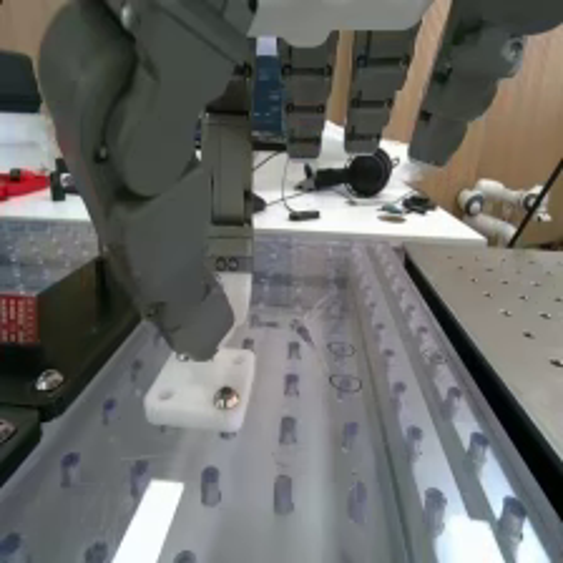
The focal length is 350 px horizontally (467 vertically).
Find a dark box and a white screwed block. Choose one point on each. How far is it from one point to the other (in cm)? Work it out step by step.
Dark box: pixel (79, 315), depth ≈ 18.7 cm
White screwed block: pixel (194, 400), depth ≈ 13.5 cm
Difference across the image ≈ 8.0 cm
Depth difference = 18.7 - 13.5 = 5.2 cm
Total distance = √(difference across the image² + depth difference²) = √(8.0² + 5.2²) = 9.5 cm
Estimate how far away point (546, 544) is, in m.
0.099
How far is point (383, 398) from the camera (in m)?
0.151
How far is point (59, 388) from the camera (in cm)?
13.8
